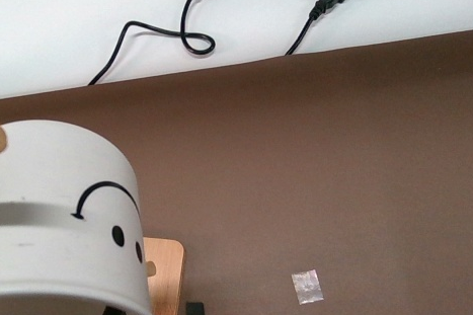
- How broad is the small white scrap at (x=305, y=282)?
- 2.4 cm
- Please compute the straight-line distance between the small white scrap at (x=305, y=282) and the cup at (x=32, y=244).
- 32.2 cm
